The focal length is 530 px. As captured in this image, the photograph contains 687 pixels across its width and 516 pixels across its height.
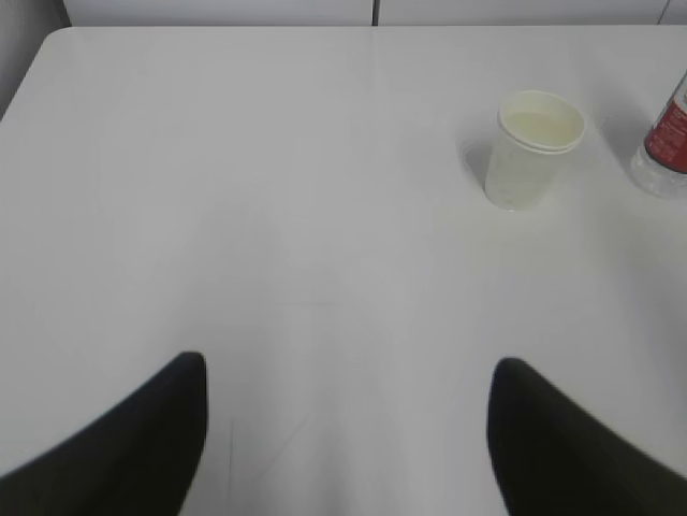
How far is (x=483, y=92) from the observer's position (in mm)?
581

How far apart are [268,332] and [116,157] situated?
249mm

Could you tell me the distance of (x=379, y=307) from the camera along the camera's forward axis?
1.311 feet

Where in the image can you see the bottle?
(668, 145)

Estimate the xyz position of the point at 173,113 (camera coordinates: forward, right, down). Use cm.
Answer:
(55.1, -17.7, -13.1)

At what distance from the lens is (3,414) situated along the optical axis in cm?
34.3

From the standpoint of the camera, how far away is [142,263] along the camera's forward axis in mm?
423

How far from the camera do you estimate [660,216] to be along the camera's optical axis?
0.46 m

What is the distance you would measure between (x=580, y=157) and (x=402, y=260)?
0.22 m

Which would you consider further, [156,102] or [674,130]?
[156,102]

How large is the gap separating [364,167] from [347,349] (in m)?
0.19

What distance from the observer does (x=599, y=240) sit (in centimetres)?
44.6

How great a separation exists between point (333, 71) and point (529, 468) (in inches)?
22.09

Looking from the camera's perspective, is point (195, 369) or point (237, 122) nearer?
point (195, 369)

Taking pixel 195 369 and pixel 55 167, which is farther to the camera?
pixel 55 167

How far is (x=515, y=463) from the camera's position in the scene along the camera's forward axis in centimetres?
10.4

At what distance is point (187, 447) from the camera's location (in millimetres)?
107

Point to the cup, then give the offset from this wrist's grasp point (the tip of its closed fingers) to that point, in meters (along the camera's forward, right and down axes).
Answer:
(531, 148), offset (0.286, 0.142, -0.102)

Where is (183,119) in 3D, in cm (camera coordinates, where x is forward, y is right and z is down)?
(54.4, -16.5, -12.3)
